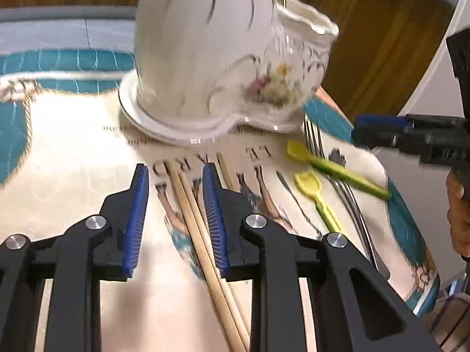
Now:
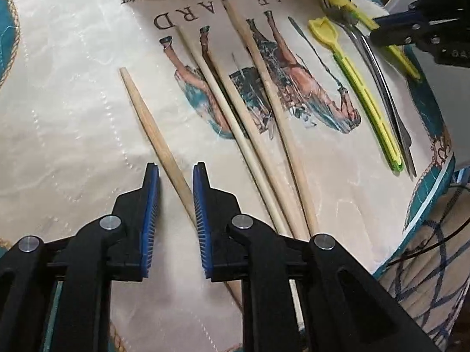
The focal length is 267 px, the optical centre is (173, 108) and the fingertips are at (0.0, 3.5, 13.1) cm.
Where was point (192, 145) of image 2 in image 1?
[170, 280]
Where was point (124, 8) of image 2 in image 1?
[129, 149]
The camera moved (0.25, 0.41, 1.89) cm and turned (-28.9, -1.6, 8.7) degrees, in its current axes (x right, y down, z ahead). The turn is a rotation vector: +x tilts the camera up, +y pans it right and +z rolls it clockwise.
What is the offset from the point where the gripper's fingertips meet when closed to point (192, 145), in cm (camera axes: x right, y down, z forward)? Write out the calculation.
In image 1: (170, 280)
Lens distortion: too large to triangulate
Depth ≈ 14.0 cm
Right of the camera = (x − centre x) × depth ÷ focal length = (192 − 173) × 14.0 ÷ 267 = 1.0 cm
Down from the camera = (y − centre y) × depth ÷ focal length = (145 − 108) × 14.0 ÷ 267 = 1.9 cm
Offset = (right, down, depth) − fingertips = (1.0, 1.9, 14.0) − (0.0, 3.5, 13.1) = (1.0, -1.6, 0.9) cm
Would the fingertips close on that exact spot? maybe
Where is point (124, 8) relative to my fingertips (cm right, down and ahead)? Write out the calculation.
In image 1: (129, 149)
Lens distortion: small
With the camera's turn undone = (129, 149) rotated by (28.9, 1.6, -8.7) degrees = (131, 17)
Parallax in y = 17 − 8 = 9 px, too small to triangulate
Depth ≈ 17.1 cm
Right of the camera ≈ -3.3 cm
Down from the camera ≈ -6.8 cm
Offset = (right, down, depth) − fingertips = (-3.3, -6.8, 17.1) − (0.0, 3.5, 13.1) = (-3.3, -10.3, 4.0) cm
Would the fingertips close on that exact spot? no
